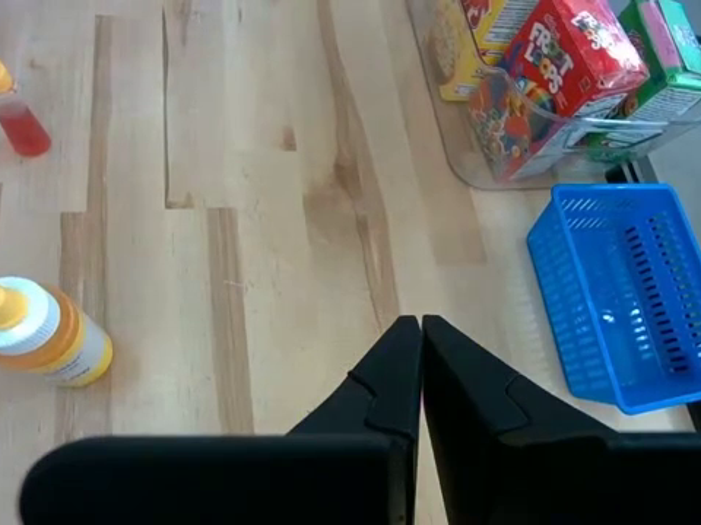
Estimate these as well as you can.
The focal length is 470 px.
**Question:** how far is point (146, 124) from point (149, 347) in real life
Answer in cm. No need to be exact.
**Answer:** ~15 cm.

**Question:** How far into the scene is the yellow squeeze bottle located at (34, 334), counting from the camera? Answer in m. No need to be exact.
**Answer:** ~0.19 m.

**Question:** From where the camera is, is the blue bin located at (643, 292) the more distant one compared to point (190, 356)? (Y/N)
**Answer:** Y.

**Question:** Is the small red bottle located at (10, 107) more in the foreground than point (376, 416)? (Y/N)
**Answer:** N.

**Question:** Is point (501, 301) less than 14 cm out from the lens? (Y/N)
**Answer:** N.

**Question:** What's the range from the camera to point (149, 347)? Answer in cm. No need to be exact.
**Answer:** ~28 cm.

